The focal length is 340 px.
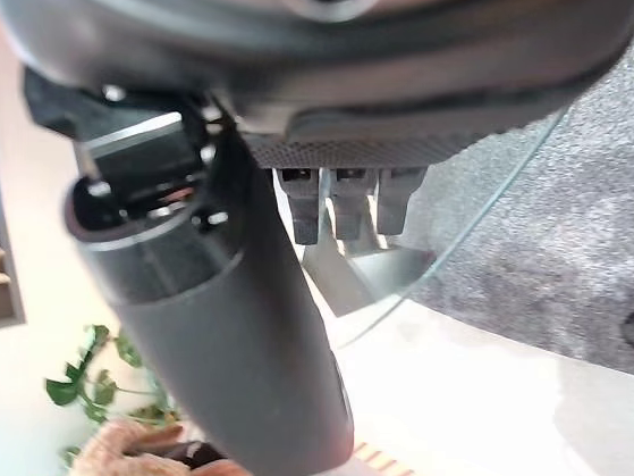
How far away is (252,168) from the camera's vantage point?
7.0 cm

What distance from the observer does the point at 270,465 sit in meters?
0.100

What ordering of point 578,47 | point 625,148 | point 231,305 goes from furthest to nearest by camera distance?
1. point 625,148
2. point 231,305
3. point 578,47

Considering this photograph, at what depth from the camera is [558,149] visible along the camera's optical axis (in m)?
0.563

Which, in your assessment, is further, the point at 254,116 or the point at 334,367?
the point at 334,367

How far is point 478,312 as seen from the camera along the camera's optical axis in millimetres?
705

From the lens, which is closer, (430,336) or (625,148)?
(625,148)

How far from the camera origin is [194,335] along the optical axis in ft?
0.222

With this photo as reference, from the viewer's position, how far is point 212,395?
7.7cm

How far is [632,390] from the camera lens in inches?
20.36

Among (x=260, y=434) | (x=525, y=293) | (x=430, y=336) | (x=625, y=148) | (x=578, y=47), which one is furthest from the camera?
(x=430, y=336)

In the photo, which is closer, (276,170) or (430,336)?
(276,170)

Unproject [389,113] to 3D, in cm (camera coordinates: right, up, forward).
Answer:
(1.2, 2.1, 5.8)

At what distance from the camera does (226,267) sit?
6.4 cm

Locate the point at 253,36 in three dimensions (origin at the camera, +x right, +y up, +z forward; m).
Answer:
(-0.008, 0.025, 0.045)

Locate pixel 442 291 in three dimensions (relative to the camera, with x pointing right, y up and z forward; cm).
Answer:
(28.6, -12.1, 76.8)

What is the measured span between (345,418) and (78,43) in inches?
4.62

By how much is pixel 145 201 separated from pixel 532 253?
69.0 centimetres

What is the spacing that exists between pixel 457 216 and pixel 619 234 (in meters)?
0.264

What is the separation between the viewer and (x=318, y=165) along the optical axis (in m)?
0.089

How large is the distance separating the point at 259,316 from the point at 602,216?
645 millimetres

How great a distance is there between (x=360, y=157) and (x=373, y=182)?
0.151 feet

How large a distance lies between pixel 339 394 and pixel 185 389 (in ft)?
0.168
